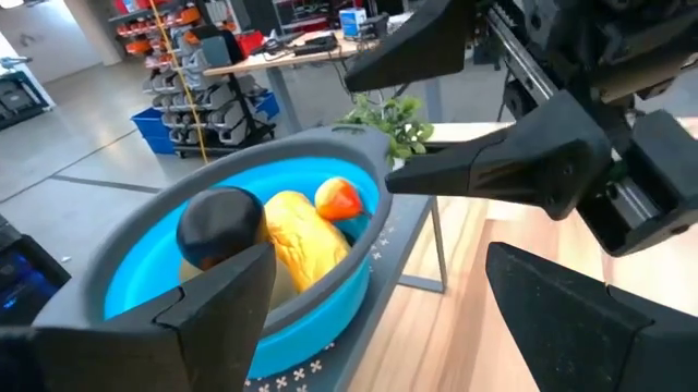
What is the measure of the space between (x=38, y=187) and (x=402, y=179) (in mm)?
4576

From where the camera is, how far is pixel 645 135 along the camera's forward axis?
4.34 inches

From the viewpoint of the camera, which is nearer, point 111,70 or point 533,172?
point 533,172

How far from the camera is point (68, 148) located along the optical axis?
4.069 m

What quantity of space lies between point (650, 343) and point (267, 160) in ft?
0.885

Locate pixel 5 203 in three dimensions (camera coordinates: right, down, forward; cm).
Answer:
(-331.9, 3.5, 335.7)

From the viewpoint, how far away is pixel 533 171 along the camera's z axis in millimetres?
149

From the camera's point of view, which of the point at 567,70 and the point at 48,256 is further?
the point at 48,256

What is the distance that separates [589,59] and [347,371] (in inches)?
7.74

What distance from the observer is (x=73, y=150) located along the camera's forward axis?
3.940 metres

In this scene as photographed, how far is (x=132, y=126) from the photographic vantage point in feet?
13.957

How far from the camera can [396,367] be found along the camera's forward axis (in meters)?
0.356

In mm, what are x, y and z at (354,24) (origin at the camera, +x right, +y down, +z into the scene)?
(17, -1013, 2033)

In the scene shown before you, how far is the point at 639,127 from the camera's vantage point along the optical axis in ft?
0.366

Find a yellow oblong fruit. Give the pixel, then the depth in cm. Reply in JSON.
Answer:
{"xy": [300, 231], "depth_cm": 23.7}

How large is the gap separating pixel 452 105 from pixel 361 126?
2735 millimetres

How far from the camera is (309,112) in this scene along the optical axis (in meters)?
3.272

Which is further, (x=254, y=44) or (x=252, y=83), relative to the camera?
(x=252, y=83)
